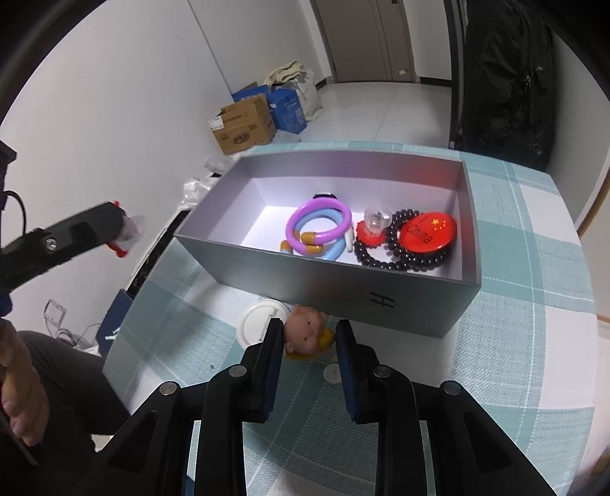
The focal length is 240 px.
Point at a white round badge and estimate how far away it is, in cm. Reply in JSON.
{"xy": [259, 317], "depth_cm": 16.2}
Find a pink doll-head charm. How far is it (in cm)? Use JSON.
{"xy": [307, 336], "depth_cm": 11.1}
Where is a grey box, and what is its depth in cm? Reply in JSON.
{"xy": [385, 301], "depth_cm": 10.9}
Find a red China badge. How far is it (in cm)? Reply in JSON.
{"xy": [429, 231], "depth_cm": 14.2}
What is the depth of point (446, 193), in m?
0.144
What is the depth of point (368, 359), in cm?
8.8
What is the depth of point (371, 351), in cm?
9.4
